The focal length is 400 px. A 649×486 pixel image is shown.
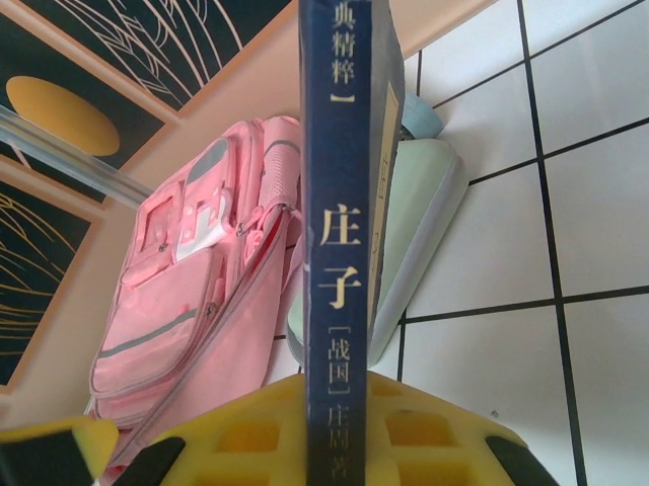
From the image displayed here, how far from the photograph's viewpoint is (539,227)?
0.240 metres

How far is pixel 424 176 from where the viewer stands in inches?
10.66

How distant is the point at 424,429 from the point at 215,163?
1.638 ft

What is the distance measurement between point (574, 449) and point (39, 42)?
0.727 metres

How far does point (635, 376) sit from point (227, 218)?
374mm

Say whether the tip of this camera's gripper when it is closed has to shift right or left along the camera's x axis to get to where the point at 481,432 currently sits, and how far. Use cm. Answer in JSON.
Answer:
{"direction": "right", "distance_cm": 2.3}

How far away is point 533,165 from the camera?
0.858 ft

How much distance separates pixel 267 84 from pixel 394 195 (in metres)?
0.348

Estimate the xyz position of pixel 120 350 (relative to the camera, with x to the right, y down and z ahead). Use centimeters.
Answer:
(-24.0, 12.2, 46.8)

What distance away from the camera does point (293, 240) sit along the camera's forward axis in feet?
1.287

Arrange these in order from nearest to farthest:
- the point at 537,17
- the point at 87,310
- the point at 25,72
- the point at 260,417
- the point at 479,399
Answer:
1. the point at 260,417
2. the point at 479,399
3. the point at 537,17
4. the point at 25,72
5. the point at 87,310

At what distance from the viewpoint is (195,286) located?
1.379 ft

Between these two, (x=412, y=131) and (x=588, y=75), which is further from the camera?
(x=412, y=131)

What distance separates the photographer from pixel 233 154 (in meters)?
0.502

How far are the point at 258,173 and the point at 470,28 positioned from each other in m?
0.258

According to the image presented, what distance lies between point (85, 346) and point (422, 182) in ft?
2.241

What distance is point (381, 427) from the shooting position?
0.065m

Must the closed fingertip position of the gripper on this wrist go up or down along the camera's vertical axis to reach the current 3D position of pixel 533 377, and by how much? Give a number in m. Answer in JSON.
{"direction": "down", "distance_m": 0.033}

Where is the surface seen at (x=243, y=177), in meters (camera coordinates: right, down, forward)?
(-0.094, -0.082, 0.470)

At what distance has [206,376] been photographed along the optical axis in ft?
1.076

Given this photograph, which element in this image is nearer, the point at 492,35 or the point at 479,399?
the point at 479,399

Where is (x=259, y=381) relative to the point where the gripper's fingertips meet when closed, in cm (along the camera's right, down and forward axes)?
(-5.8, 8.0, 24.9)

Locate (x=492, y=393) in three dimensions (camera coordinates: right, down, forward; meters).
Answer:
(0.091, 0.080, 0.216)

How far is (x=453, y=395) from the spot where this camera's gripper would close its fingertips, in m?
0.164

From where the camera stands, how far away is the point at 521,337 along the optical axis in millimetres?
219

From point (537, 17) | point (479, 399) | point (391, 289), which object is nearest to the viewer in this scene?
point (479, 399)

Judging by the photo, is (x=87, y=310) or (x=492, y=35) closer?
(x=492, y=35)
